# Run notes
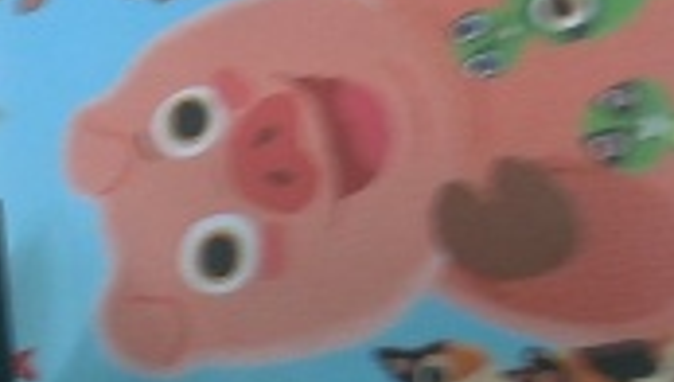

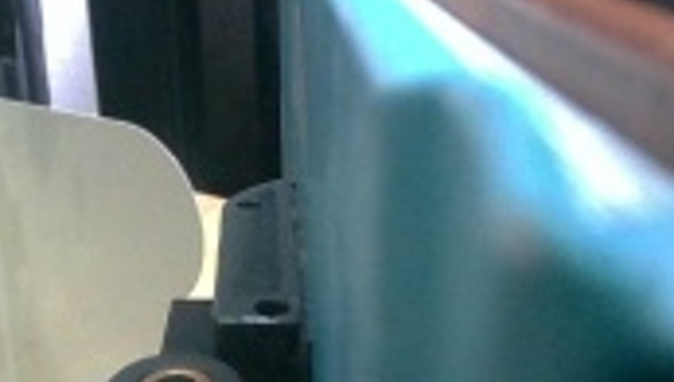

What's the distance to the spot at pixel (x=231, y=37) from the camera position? 170.9 cm
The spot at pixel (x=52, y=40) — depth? 264.5 cm
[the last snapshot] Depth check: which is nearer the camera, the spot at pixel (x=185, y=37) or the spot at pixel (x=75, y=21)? the spot at pixel (x=185, y=37)
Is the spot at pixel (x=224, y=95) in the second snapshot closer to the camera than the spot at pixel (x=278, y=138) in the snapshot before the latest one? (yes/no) no
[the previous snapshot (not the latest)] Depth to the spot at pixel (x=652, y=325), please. 8.4 cm
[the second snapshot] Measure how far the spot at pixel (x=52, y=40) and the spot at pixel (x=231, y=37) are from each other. 117.6 cm
